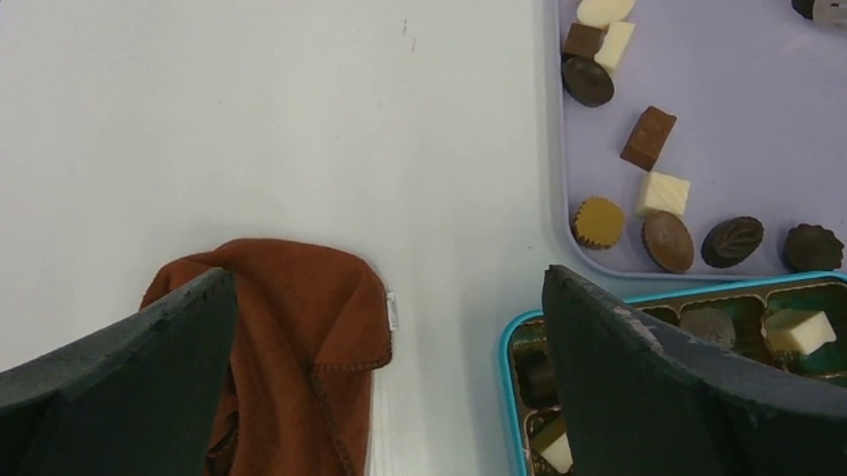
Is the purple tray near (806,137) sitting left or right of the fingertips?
right
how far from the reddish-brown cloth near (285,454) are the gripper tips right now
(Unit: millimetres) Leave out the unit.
197
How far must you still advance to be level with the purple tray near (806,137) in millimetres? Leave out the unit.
175
